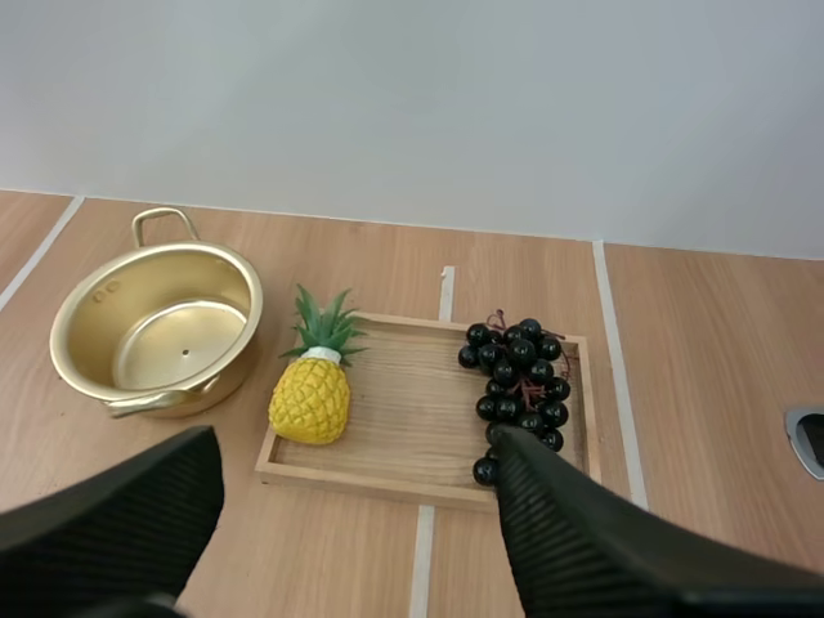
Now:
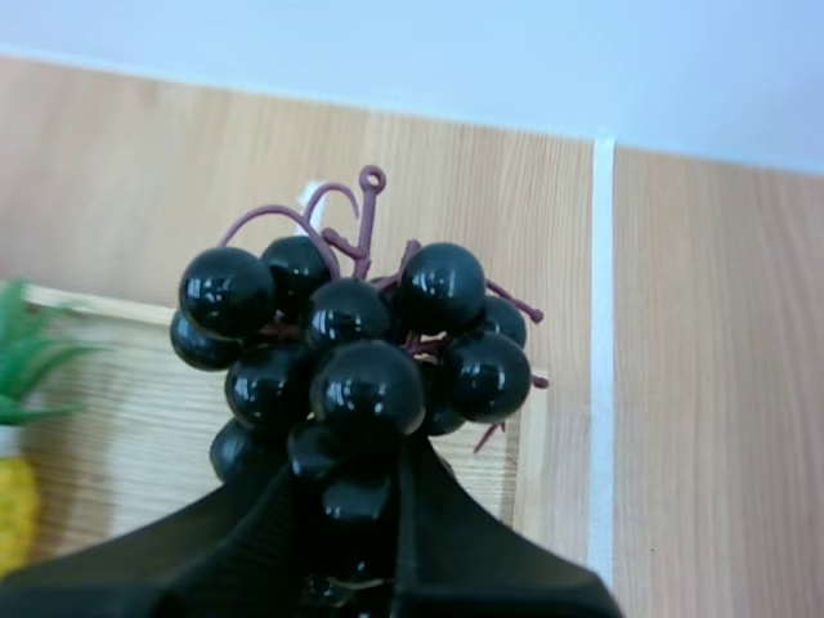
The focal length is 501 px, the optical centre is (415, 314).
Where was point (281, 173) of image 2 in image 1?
[429, 261]
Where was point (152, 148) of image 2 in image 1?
[360, 252]
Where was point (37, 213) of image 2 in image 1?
[306, 282]
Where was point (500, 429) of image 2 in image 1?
[564, 370]
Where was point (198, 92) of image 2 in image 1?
[380, 226]
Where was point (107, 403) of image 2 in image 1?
[360, 362]
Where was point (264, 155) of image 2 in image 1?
[419, 253]
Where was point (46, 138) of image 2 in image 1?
[305, 249]
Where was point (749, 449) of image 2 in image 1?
[702, 382]
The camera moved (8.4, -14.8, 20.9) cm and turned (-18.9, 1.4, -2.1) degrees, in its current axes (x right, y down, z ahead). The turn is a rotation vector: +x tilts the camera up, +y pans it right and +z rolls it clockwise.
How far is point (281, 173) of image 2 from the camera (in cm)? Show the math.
In image 1: (429, 261)
Lens distortion: small
Corrected for the turn = (429, 261) rotated by (18.9, -1.4, 2.1) degrees = (423, 82)
Parallax in x = 423 − 281 = 142 px
Pixels from centre = 423 − 415 = 8 px
Depth = (focal length × move right − pixels from centre × move ahead) ÷ parallax = (501 × 8.4 − 8 × 20.9) ÷ 142 = (4208.4 − 167.2) ÷ 142 = 4041.2 ÷ 142 = 28.5 cm
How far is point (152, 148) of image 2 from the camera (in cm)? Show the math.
In image 1: (360, 252)
Lens distortion: small
Corrected for the turn = (360, 252) rotated by (18.9, -1.4, 2.1) degrees = (347, 67)
Parallax in x = 347 − 152 = 195 px
Pixels from centre = 347 − 415 = -68 px
Depth = (focal length × move right − pixels from centre × move ahead) ÷ parallax = (501 × 8.4 − (-68) × 20.9) ÷ 195 = (4208.4 − (-1421.2)) ÷ 195 = 5629.6 ÷ 195 = 28.9 cm
